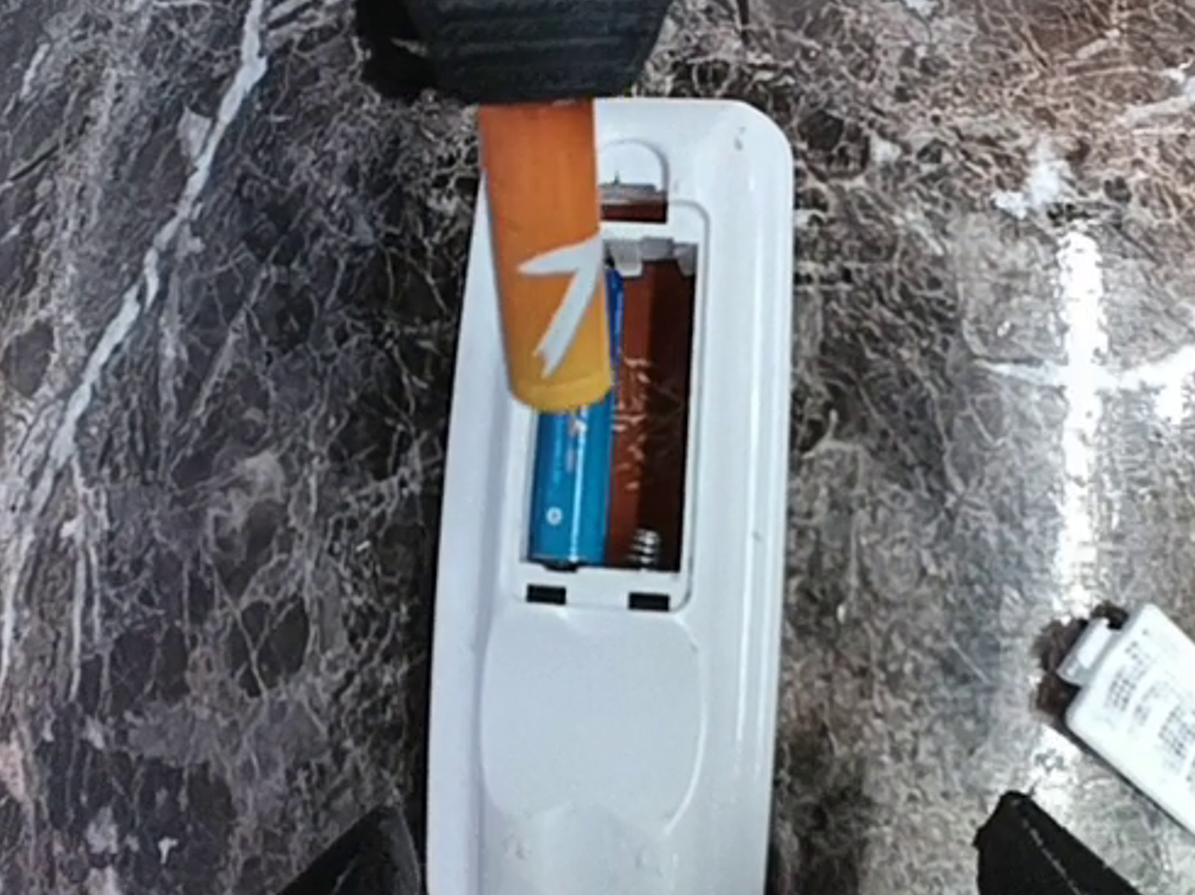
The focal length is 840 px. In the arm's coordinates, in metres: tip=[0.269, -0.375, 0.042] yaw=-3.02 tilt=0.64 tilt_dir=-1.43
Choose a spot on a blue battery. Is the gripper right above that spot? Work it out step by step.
Blue battery: at (567, 479)
Going straight down, the gripper lands at: (702, 831)
Error right in the picture ≈ -0.017 m
Error up in the picture ≈ 0.047 m
Picture right, in the arm's axes = (cos(yaw), sin(yaw)) = (cos(-3.02), sin(-3.02)) = (-0.993, -0.121)
Picture up, in the arm's axes = (-sin(yaw), cos(yaw)) = (0.121, -0.993)
Move = error right × picture right + error up × picture up = -0.017 × (-0.993, -0.121) + 0.047 × (0.121, -0.993) = (0.023, -0.045) m
New position = tip + move = (0.269, -0.375) + (0.023, -0.045) = (0.292, -0.420) m
Length of the move = √(0.023² + (-0.045)²) = 0.051 m
Lined up (within 0.02 m)? 0.051 ≥ 0.02, so no
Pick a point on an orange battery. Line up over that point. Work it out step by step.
Orange battery: at (542, 259)
Going straight down, the gripper lands at: (702, 831)
Error right in the picture ≈ -0.013 m
Error up in the picture ≈ 0.059 m
Picture right, in the arm's axes = (cos(yaw), sin(yaw)) = (cos(-3.02), sin(-3.02)) = (-0.993, -0.121)
Picture up, in the arm's axes = (-sin(yaw), cos(yaw)) = (0.121, -0.993)
Move = error right × picture right + error up × picture up = -0.013 × (-0.993, -0.121) + 0.059 × (0.121, -0.993) = (0.020, -0.057) m
New position = tip + move = (0.269, -0.375) + (0.020, -0.057) = (0.289, -0.432) m
Length of the move = √(0.020² + (-0.057)²) = 0.060 m
Lined up before the move (within 0.02 m)? 0.060 ≥ 0.02, so no
